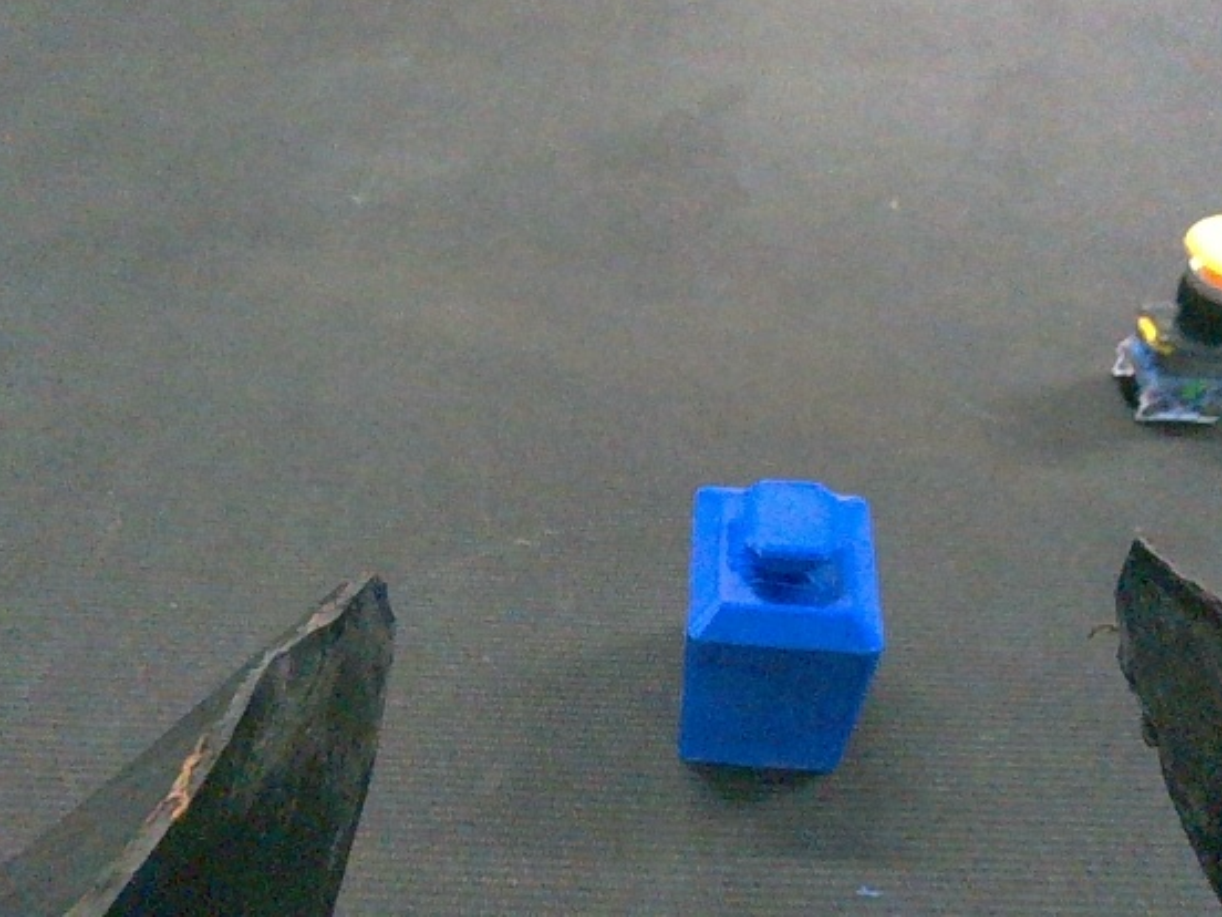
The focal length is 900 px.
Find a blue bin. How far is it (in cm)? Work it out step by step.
Location: (782, 650)
Edges: (688, 619), (885, 631)
Apparent size = sqrt((885 - 688)^2 + (631 - 619)^2) = 197 px
Physical size: about 4.5 cm
Depth = focal length * physical size / apparent size = 900 * 4.5 / 197 = 20.6 cm
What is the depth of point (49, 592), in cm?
28.6
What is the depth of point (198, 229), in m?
0.439
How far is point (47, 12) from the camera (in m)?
0.633
